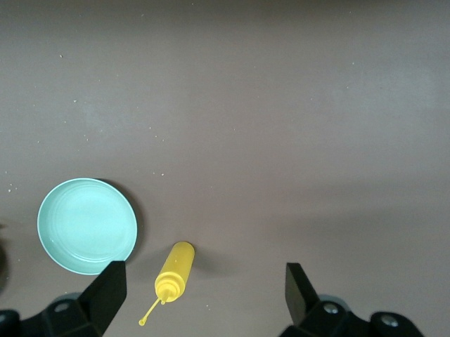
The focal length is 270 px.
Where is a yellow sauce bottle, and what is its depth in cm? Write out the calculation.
Position in the image: (171, 281)
Edge pixels: (156, 279), (183, 293)
Span in pixels = sqrt((183 - 156)^2 + (293 - 279)^2) = 30 px
Physical span: about 4.8 cm
Depth = focal length * physical span / span in pixels = 270 * 4.8 / 30 = 43.2 cm
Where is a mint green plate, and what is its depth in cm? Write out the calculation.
Position in the image: (86, 219)
Edge pixels: (43, 247), (128, 203)
Span in pixels = sqrt((128 - 43)^2 + (247 - 203)^2) = 96 px
Physical span: about 19.3 cm
Depth = focal length * physical span / span in pixels = 270 * 19.3 / 96 = 54.3 cm
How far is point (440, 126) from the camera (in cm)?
52.5
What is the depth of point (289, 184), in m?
0.54
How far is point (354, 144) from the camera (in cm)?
53.2
